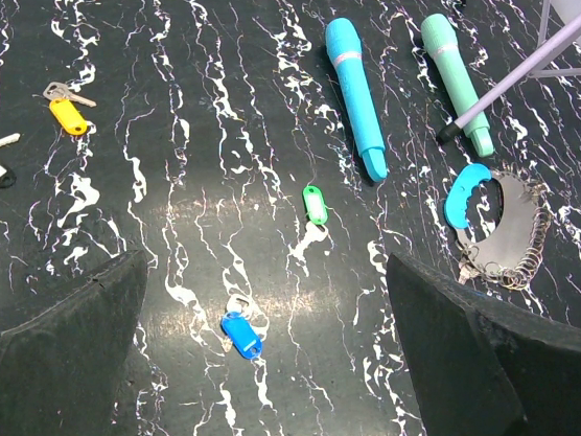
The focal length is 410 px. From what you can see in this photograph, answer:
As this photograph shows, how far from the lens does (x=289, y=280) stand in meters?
0.420

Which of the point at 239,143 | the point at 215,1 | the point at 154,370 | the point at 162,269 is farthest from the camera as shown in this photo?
the point at 215,1

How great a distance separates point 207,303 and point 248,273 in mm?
51

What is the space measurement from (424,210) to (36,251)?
0.424 m

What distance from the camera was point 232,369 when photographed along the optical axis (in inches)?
14.50

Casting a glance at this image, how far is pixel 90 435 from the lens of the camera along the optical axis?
0.102 m

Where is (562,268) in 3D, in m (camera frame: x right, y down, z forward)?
(0.349, 0.064, 0.537)

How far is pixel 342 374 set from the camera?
1.301 ft

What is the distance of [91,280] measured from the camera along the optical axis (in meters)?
0.105

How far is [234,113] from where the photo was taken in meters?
0.485

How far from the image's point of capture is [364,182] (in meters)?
0.499

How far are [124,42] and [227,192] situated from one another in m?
0.232

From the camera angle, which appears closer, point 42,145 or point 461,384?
point 461,384

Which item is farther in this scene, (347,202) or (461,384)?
(347,202)

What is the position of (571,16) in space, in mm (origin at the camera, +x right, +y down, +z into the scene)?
(561, -404, 830)

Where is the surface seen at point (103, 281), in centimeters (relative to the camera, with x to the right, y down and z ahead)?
(-5.1, 1.7, 11.0)

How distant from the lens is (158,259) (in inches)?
15.27

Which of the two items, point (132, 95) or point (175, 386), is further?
point (132, 95)

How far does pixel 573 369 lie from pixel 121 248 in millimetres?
379

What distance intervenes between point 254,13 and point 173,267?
384mm

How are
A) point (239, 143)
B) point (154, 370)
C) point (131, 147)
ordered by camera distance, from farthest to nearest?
point (239, 143), point (131, 147), point (154, 370)

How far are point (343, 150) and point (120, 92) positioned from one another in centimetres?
27.0

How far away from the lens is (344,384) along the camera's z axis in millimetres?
393
